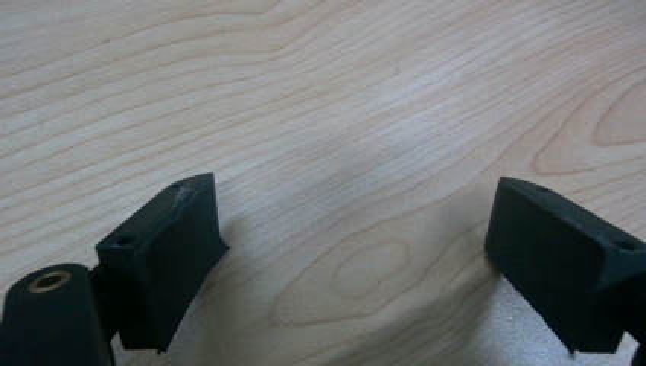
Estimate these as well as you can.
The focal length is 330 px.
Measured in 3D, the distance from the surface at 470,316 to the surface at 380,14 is 13cm.
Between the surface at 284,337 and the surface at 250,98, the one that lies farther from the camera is the surface at 250,98.
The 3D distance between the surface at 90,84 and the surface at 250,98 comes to 6cm.
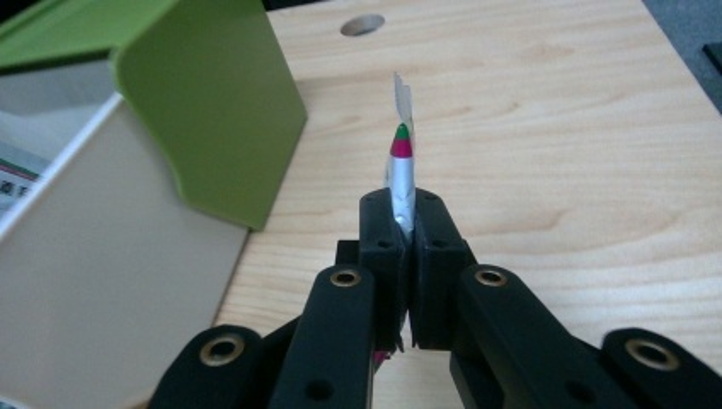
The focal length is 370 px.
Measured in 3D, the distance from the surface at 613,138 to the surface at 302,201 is 20cm.
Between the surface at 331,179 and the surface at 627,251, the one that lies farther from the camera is the surface at 331,179.
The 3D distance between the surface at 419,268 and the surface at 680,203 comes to 18cm.
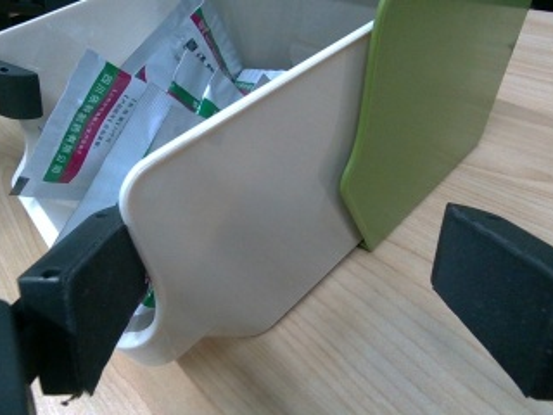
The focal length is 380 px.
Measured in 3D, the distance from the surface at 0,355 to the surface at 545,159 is 28cm.
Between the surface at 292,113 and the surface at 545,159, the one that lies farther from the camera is the surface at 545,159.
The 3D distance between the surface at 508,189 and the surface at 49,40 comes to 25cm.
